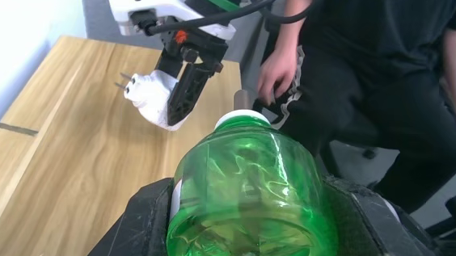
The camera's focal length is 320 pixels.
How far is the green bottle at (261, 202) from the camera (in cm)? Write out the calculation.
Real size ≈ 3.9 cm
Edges: (173, 192), (329, 211)
Size in the image = √((329 − 173)² + (211 − 192)²) = 157 px
Distance from the camera = focal length × real size / size in the image = 320 × 3.9 / 157 = 7.9 cm
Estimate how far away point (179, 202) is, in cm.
7.8
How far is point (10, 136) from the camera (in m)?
0.365
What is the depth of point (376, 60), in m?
0.868
